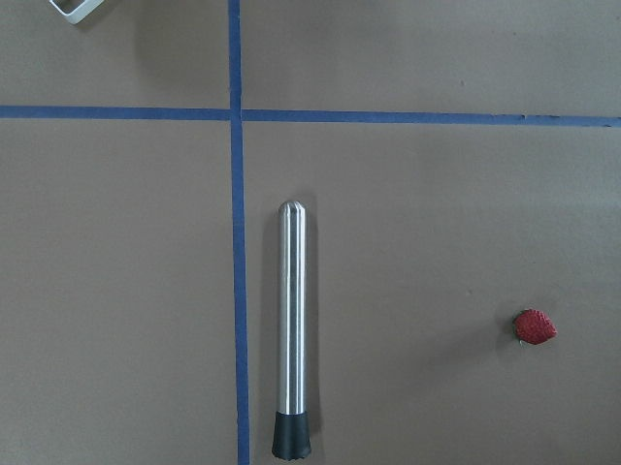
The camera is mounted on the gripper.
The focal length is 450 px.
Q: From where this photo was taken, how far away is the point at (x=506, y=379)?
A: 41.2cm
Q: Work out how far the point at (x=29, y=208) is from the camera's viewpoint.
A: 35.4cm
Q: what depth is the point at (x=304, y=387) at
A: 37.0cm
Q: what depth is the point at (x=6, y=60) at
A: 35.3cm
